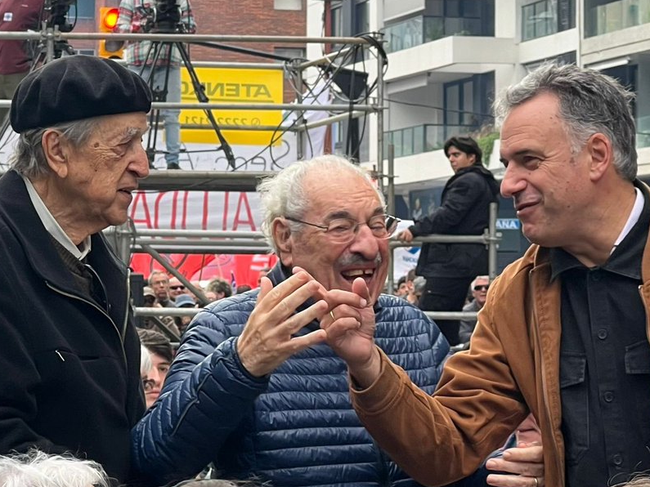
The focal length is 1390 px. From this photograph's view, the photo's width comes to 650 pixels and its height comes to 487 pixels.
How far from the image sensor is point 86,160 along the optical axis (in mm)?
3371

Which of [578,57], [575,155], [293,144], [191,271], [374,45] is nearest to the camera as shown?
[575,155]

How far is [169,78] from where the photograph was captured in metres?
9.50

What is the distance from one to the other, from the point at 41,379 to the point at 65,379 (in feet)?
0.19

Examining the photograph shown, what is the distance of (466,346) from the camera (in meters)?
6.73

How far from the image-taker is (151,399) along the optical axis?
620 centimetres

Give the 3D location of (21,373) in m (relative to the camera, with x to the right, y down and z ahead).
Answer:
(-0.67, 0.29, 3.10)

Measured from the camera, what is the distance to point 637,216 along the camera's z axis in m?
3.29

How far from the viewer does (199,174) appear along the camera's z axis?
900cm

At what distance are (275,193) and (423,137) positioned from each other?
38.8 metres

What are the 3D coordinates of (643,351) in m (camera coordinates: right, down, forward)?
(0.73, 0.25, 3.15)

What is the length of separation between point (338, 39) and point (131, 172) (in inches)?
228

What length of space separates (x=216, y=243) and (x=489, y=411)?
292 inches

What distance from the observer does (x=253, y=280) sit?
17.7 metres

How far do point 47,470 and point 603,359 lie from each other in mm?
1275

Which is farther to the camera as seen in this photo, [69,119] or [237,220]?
[237,220]

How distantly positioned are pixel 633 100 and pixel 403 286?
46.1 feet

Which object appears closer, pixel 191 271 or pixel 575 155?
pixel 575 155

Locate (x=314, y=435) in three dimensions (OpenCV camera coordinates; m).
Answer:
(-0.03, 0.49, 3.53)

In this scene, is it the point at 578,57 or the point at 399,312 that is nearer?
the point at 399,312

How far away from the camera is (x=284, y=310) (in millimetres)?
3026

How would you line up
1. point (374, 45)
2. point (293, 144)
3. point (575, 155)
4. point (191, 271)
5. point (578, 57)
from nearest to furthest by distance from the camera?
1. point (575, 155)
2. point (374, 45)
3. point (293, 144)
4. point (191, 271)
5. point (578, 57)

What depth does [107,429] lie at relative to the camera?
10.8 ft
